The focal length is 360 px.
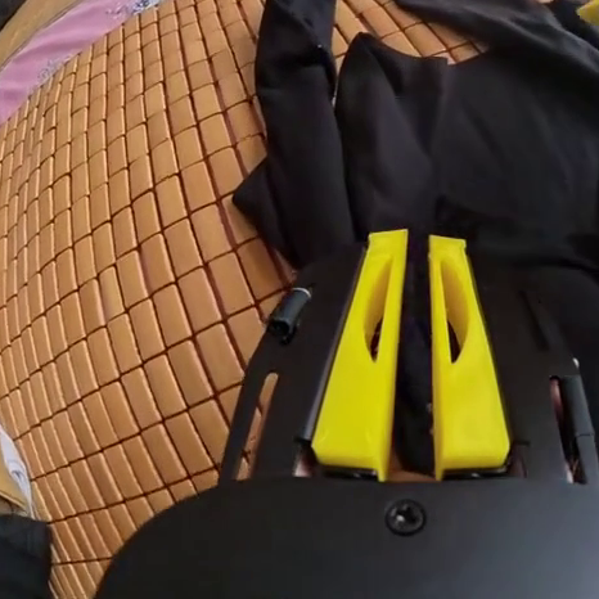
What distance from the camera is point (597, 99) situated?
0.726 ft

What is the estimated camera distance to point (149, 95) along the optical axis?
0.373 metres

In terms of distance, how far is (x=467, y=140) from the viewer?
258 mm

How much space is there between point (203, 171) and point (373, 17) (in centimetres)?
24.6

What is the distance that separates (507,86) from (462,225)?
0.504 feet

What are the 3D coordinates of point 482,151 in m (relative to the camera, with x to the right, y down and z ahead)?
(0.147, -0.122, 0.253)

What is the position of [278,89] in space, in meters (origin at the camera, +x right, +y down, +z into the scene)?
(-0.030, -0.191, 0.307)

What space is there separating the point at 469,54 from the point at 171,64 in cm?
34.4

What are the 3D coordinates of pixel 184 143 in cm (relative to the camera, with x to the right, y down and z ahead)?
(-12.3, -14.7, 34.2)

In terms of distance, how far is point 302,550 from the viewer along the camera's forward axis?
0.168ft

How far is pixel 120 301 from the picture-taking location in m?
0.332

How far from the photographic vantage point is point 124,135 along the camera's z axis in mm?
374

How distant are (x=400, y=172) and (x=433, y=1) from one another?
237 mm

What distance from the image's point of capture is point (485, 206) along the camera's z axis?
247mm

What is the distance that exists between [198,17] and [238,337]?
0.406 meters

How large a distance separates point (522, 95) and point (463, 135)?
79 mm

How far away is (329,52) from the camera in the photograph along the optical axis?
0.991 feet

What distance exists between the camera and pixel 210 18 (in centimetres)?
37.7
